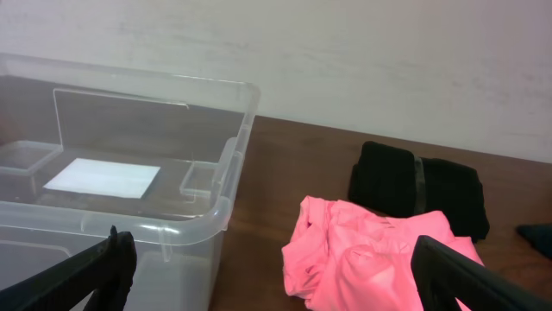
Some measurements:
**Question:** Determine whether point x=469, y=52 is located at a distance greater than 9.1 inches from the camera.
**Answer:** yep

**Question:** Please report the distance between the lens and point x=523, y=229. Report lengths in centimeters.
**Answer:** That's 38 centimeters.

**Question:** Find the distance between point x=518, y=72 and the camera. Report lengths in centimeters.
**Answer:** That's 52 centimeters.

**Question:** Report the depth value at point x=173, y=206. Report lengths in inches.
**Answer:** Around 13 inches.

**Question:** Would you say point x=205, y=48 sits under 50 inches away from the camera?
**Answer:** yep

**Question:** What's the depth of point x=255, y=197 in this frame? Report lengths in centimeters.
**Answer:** Its depth is about 38 centimeters.

